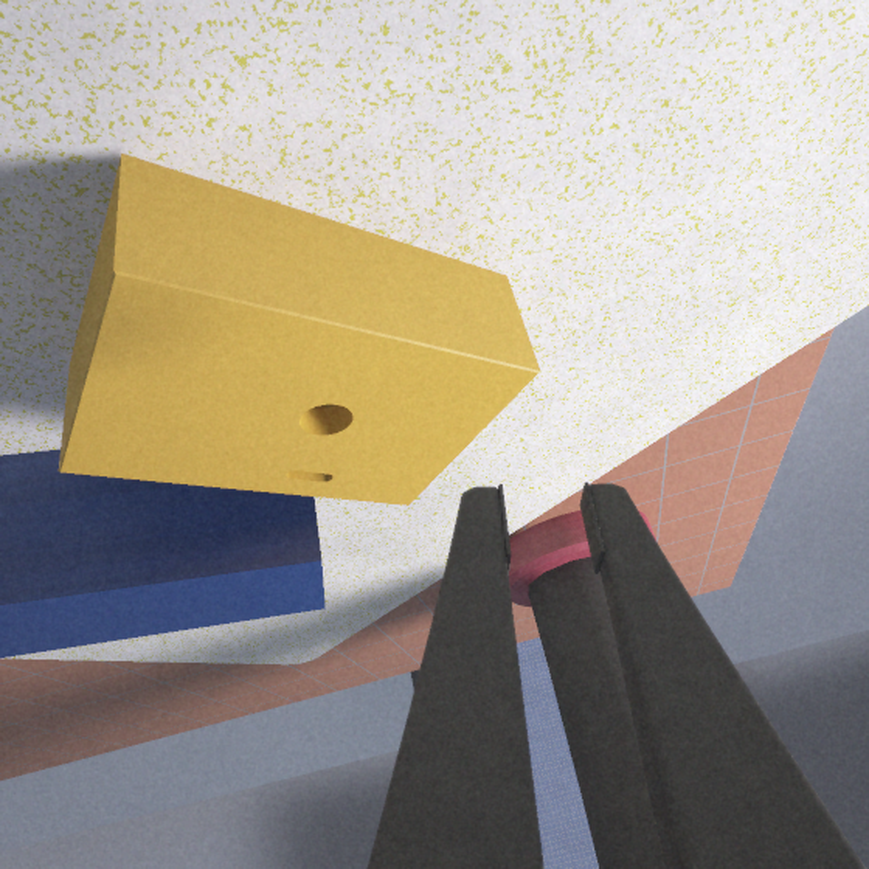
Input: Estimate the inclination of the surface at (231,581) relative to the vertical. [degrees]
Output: 89
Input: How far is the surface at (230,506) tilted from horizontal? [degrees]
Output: 90
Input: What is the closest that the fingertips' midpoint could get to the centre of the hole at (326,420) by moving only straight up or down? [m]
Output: 0.06
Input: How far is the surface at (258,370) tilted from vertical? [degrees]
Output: 90
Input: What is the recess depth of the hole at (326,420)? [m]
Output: 0.01
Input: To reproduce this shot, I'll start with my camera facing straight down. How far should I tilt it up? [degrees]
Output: 58
